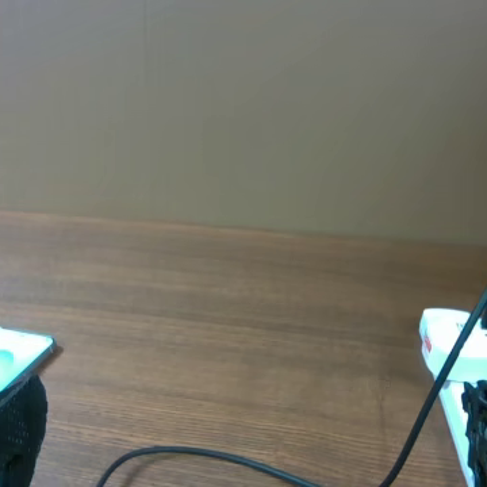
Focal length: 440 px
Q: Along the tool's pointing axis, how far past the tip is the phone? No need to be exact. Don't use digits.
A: Two hundred twenty-four millimetres.
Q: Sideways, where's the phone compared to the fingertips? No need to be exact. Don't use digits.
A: Left two hundred thirteen millimetres.
